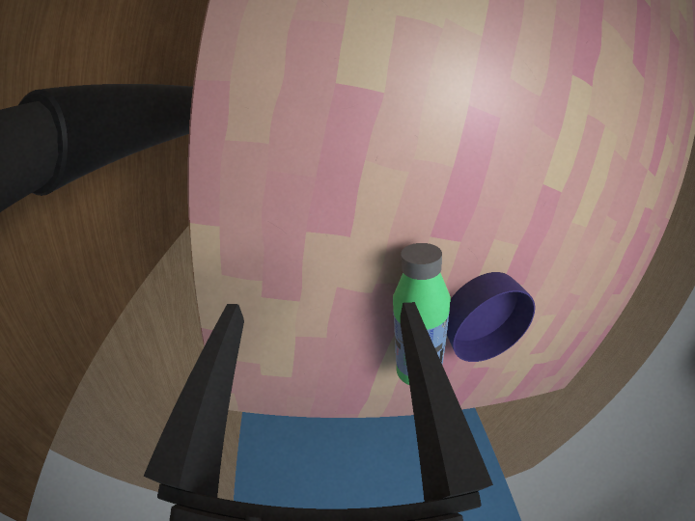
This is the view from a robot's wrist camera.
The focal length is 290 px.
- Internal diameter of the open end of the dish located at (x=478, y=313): 9 cm
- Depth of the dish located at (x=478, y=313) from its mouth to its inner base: 3 cm
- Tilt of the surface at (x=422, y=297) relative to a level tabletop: 27 deg
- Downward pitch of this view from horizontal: 59 deg
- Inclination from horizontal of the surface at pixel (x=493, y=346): 88 deg
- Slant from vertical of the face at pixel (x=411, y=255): 0 deg
